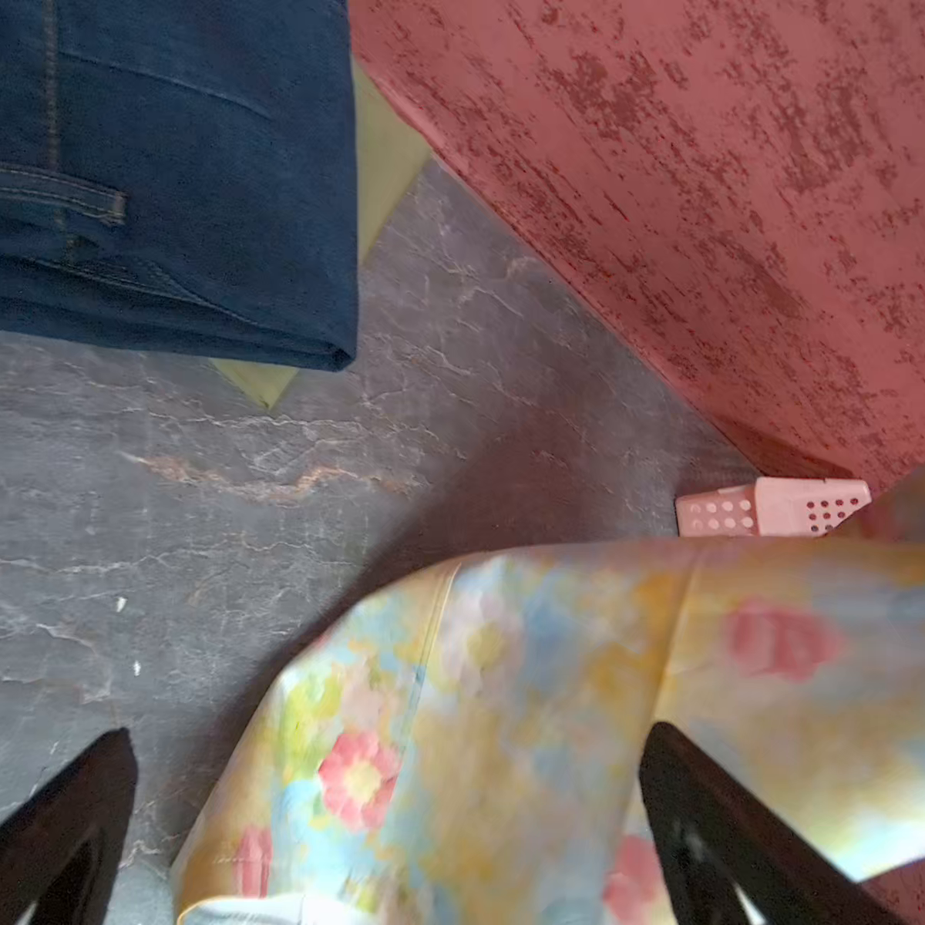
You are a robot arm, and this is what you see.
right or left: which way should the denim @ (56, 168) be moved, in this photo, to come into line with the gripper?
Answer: Right.
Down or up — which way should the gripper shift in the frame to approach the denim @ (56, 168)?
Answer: Up.
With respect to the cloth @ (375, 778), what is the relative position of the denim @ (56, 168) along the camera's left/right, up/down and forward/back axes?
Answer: Left 0.127 meters / up 0.247 meters / back 0.032 meters.
